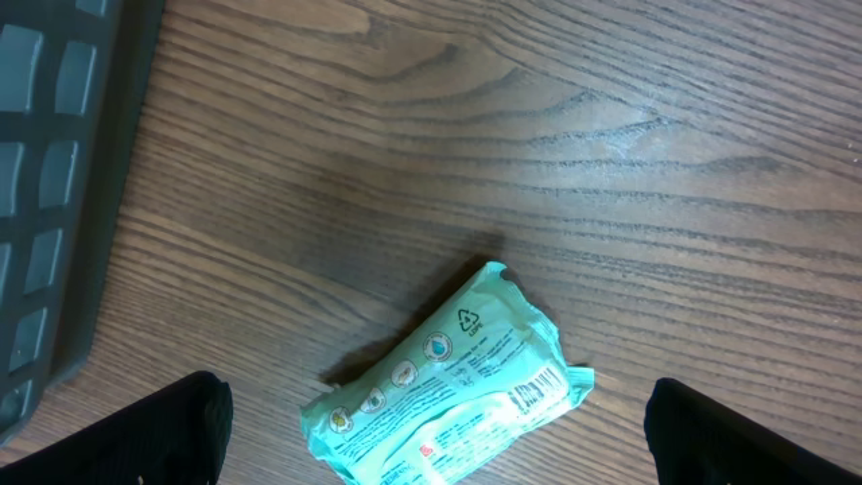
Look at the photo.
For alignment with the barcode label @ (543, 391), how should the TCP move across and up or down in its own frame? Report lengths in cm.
right by 5.0, down by 7.4

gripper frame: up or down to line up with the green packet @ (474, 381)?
down

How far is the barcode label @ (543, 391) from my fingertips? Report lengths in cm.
11.8

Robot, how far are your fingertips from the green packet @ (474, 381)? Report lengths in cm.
10.3

